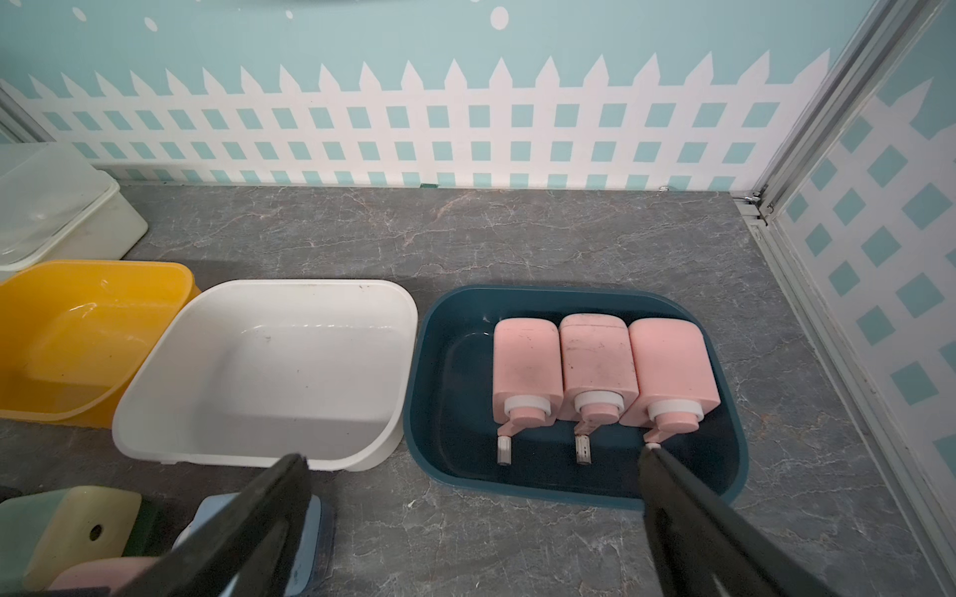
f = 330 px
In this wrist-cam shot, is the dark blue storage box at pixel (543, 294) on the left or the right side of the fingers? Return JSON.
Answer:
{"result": "right"}
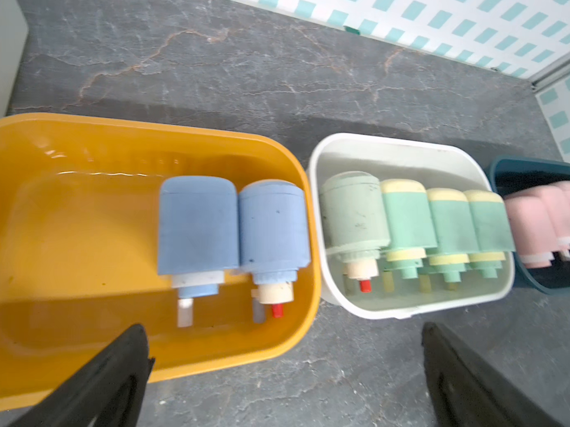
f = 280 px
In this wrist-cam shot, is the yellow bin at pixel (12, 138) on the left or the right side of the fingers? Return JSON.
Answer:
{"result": "left"}
